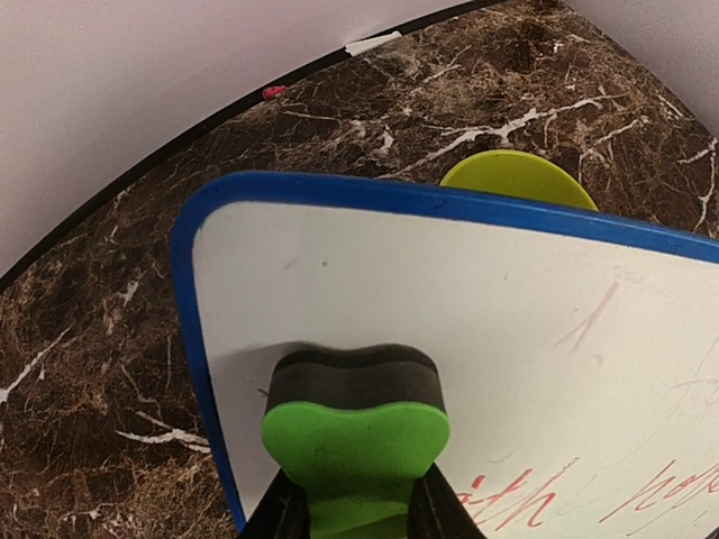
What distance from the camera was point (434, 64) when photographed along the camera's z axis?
316 millimetres

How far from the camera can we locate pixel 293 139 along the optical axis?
0.29m

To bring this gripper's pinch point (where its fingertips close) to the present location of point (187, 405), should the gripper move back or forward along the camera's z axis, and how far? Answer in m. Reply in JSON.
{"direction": "forward", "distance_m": 0.128}

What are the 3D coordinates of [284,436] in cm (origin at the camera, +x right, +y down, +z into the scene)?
(-1.3, 3.3, 7.2)

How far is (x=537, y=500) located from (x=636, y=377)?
56mm

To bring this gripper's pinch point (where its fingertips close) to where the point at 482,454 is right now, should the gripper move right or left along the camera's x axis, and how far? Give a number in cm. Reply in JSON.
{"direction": "right", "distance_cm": 3.6}

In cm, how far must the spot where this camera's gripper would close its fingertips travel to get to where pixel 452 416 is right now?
2.9

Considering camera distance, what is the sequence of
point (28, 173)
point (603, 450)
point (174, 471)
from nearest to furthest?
point (603, 450)
point (174, 471)
point (28, 173)

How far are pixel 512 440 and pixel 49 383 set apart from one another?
304 millimetres

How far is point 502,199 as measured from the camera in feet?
0.24

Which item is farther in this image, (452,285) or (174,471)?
(174,471)

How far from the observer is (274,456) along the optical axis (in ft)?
0.24

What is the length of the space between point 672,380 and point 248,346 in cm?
12.1

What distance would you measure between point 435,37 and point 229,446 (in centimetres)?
38.6

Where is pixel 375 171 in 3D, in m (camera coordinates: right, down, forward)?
(0.019, -0.073, 0.275)

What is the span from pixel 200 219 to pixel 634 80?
482 mm

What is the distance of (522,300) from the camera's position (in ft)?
0.26

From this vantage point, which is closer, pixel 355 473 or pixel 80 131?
pixel 355 473

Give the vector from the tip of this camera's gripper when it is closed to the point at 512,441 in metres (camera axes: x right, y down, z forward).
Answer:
(0.044, -0.005, 0.004)

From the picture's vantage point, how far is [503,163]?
0.22m

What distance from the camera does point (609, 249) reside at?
72 mm

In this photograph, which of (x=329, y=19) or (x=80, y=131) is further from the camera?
(x=329, y=19)

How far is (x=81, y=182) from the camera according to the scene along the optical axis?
0.28 m

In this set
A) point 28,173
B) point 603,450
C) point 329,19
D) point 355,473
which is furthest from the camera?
point 329,19

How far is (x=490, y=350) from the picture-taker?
85 mm

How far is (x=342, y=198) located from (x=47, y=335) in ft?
0.96

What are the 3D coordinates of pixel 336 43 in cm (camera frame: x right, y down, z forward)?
(-1.3, -22.6, 33.8)
